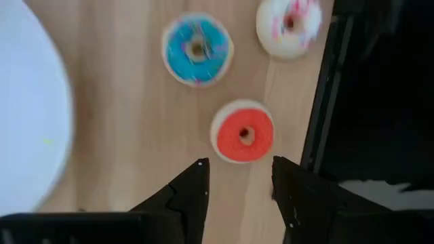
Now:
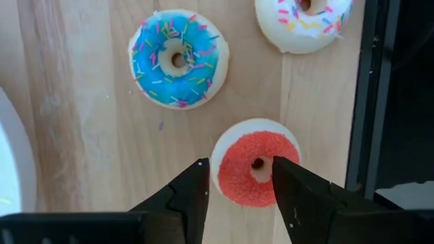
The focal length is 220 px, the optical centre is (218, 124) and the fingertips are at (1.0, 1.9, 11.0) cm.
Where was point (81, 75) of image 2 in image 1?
[121, 51]
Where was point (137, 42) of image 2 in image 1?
[172, 33]
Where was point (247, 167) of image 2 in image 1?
[237, 133]
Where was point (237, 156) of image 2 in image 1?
[230, 124]
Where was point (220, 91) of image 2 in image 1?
[224, 76]
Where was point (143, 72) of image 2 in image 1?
[174, 56]
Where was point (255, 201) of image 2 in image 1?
[241, 157]
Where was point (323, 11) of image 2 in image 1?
[300, 32]
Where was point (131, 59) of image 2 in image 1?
[166, 45]
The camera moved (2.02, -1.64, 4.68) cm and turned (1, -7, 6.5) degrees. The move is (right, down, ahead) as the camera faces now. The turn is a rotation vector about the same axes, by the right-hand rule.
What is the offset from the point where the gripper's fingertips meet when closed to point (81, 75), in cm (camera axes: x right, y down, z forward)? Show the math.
Match in image 1: (121, 51)
Lens distortion: small
Corrected for the turn = (121, 51) rotated by (-1, 7, -6.5) degrees = (145, 68)
Parallax in x = 145 - 81 = 64 px
Pixels from centre = 145 - 218 = -73 px
Depth = (focal length × move right - pixels from centre × move ahead) / parallax = (220 × 2.02 - (-73) × 4.68) / 64 = (444.4 - (-341.64)) / 64 = 786.04 / 64 = 12.3 cm
Right of the camera ≈ -7.8 cm
Down from the camera ≈ -2.8 cm
From the fingertips = (right, down, depth) - fingertips = (-7.8, -2.8, 12.3) - (1.0, 1.9, 11.0) = (-8.8, -4.7, 1.3) cm
Would closing now pinch that exact spot? no
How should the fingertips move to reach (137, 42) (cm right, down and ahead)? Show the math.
Match in image 1: (172, 33)
Lens distortion: small
Corrected for the turn = (172, 33) rotated by (-1, 7, -6.5) degrees = (190, 43)
Parallax in x = 190 - 137 = 53 px
Pixels from centre = 190 - 218 = -28 px
Depth = (focal length × move right - pixels from centre × move ahead) / parallax = (220 × 2.02 - (-28) × 4.68) / 53 = (444.4 - (-131.04)) / 53 = 575.44 / 53 = 10.9 cm
Right of the camera = (x - centre x) × depth / focal length = (137 - 218) × 10.9 / 220 = -4.0 cm
Down from the camera = (y - centre y) × depth / focal length = (42 - 124) × 10.9 / 220 = -4.1 cm
From the fingertips = (right, down, depth) - fingertips = (-4.0, -4.1, 10.9) - (1.0, 1.9, 11.0) = (-5.0, -6.0, -0.1) cm
Would closing now pinch that exact spot? no
